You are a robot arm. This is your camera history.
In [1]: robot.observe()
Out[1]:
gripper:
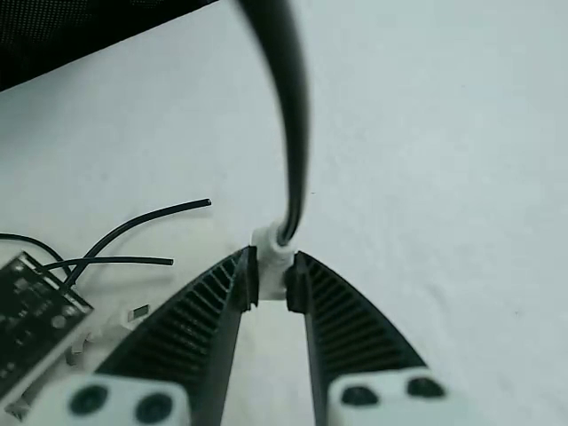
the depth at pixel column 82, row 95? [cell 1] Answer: About 0.376m.
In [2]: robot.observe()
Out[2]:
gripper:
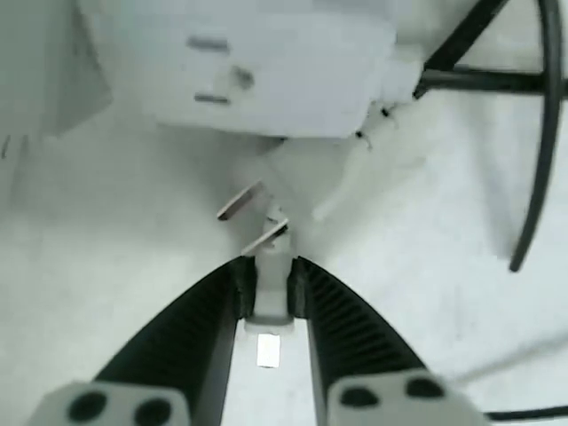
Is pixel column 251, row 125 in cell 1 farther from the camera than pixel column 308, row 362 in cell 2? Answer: Yep.
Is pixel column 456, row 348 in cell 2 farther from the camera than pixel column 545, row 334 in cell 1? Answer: Nope.
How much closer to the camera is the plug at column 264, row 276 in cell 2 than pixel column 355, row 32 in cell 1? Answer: 0.197m.
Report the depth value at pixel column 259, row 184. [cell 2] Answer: About 0.122m.
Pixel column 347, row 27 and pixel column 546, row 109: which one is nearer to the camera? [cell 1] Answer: Pixel column 546, row 109.
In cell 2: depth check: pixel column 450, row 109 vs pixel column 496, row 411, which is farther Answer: Pixel column 496, row 411.
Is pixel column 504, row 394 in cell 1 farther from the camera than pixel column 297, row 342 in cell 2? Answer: Yep.
